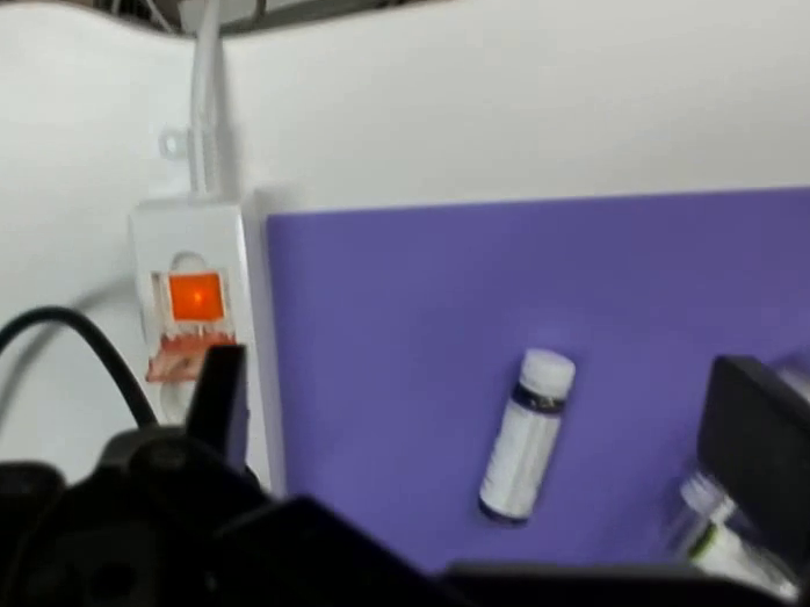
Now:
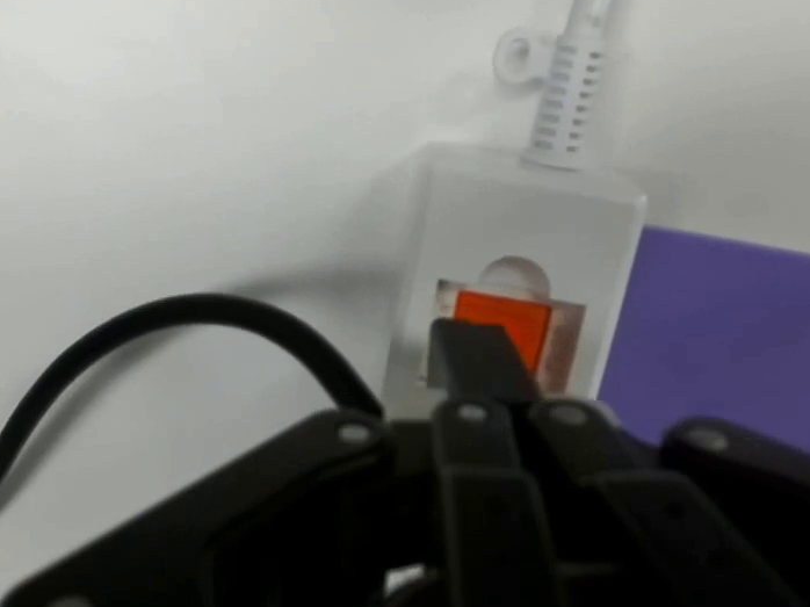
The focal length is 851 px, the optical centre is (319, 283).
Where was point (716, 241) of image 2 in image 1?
[326, 212]
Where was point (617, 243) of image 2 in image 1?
[232, 231]
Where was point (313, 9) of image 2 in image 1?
[68, 140]
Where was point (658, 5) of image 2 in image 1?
[249, 93]
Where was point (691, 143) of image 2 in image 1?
[293, 162]
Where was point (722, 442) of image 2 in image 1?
on the gripper
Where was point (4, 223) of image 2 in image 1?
out of view
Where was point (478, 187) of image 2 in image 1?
[153, 220]
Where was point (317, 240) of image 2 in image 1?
[109, 265]
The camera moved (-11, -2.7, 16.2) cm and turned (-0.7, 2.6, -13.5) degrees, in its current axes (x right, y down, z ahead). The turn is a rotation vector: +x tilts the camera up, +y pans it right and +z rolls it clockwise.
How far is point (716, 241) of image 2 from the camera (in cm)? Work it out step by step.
Match in image 1: (326, 212)
Lens distortion: small
With the camera's turn undone = (326, 212) rotated by (0.7, -2.6, 13.5) degrees = (305, 201)
Disparity in x = 305 - 716 = -411 px
Pixels from centre = 305 - 319 = -14 px
Depth = (focal length * move right - pixels from centre * move ahead) / disparity = (851 * (-11) - (-14) * 16.2) / (-411) = (-9361 - (-226.8)) / (-411) = -9134.2 / (-411) = 22.2 cm
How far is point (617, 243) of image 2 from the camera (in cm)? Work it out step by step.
Match in image 1: (232, 231)
Lens distortion: small
With the camera's turn undone = (232, 231) rotated by (0.7, -2.6, 13.5) degrees = (209, 197)
Disparity in x = 209 - 617 = -408 px
Pixels from centre = 209 - 319 = -110 px
Depth = (focal length * move right - pixels from centre * move ahead) / disparity = (851 * (-11) - (-110) * 16.2) / (-408) = (-9361 - (-1782)) / (-408) = -7579 / (-408) = 18.6 cm
